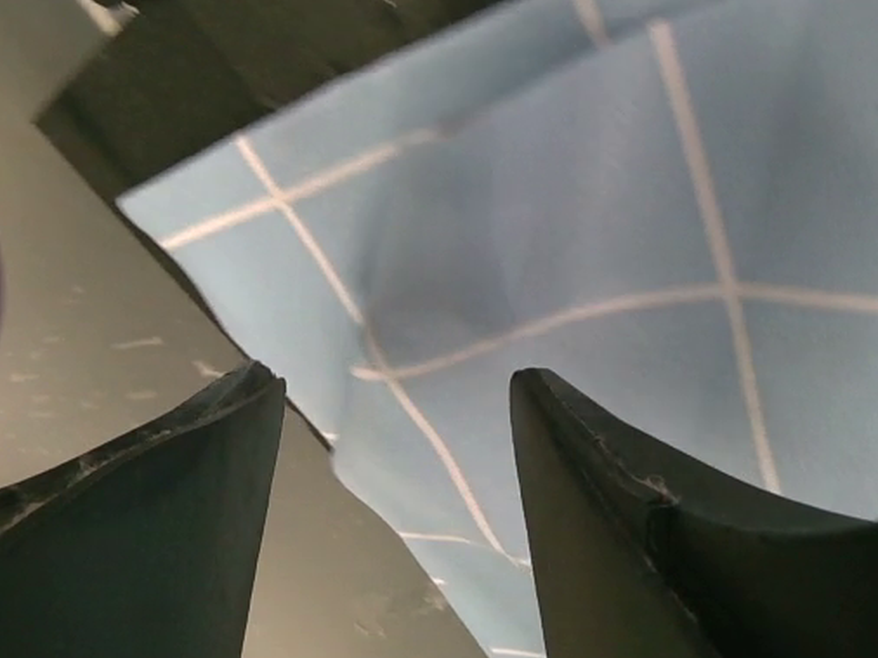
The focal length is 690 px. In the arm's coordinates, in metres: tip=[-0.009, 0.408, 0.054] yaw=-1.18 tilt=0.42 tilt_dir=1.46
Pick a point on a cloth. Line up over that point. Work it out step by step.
Cloth: at (665, 183)
Going straight down, the gripper lands at: (442, 294)
Gap right in the picture ≈ 0.045 m
Gap up in the picture ≈ 0.040 m
Picture right, in the arm's axes = (cos(yaw), sin(yaw)) = (cos(-1.18), sin(-1.18)) = (0.381, -0.925)
Picture up, in the arm's axes = (-sin(yaw), cos(yaw)) = (0.925, 0.381)
Move = gap right * picture right + gap up * picture up = 0.045 * (0.381, -0.925) + 0.040 * (0.925, 0.381) = (0.054, -0.026) m
Target = tip + move = (-0.009, 0.408) + (0.054, -0.026) = (0.045, 0.382) m
Length of the move = sqrt(0.054^2 + (-0.026)^2) = 0.060 m
Lined up before moving (within 0.02 m)? 0.060 >= 0.02, so no
